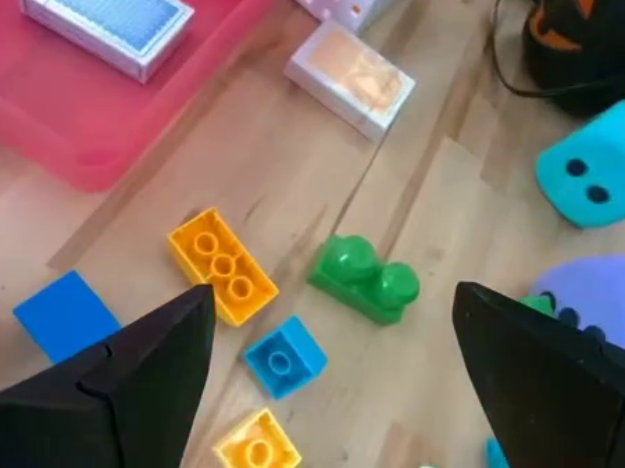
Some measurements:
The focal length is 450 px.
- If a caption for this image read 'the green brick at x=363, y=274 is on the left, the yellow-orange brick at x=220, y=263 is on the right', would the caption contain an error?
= yes
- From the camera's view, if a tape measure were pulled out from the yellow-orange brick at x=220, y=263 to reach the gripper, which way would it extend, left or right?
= right
